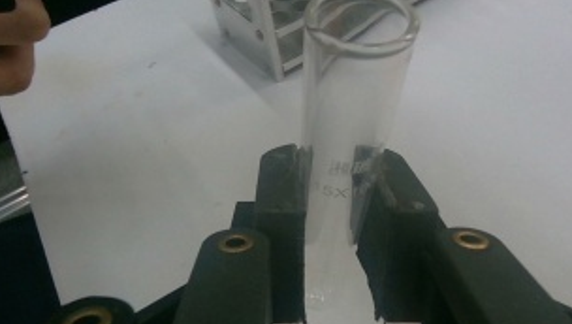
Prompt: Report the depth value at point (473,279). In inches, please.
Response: Close to 2.5 in.

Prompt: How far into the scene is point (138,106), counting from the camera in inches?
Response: Somewhere near 13.4 in.

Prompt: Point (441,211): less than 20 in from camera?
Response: Yes

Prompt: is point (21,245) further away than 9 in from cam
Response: Yes

